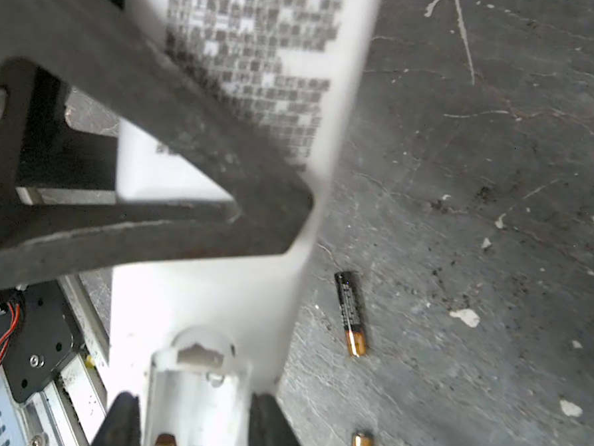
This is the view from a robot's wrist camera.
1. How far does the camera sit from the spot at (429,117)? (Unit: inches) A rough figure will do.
12
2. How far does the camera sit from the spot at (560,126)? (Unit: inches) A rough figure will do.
11
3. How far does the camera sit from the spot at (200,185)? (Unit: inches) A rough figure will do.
4
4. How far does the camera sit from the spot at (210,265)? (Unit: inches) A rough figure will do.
4
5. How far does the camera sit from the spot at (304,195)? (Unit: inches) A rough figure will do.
4
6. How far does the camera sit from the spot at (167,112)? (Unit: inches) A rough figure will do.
3
